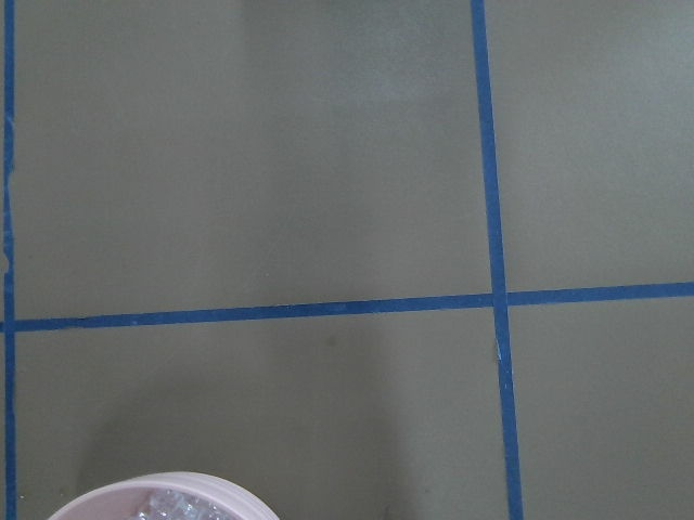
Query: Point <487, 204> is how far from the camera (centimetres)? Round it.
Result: Roughly 38 cm.
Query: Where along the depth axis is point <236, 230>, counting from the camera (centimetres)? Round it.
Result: Maybe 40 cm.
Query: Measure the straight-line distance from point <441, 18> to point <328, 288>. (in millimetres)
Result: approx 230 mm
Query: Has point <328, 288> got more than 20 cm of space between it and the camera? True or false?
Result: True
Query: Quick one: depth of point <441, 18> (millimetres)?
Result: Around 394 mm.
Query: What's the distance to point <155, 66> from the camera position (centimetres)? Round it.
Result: Depth: 42 cm.
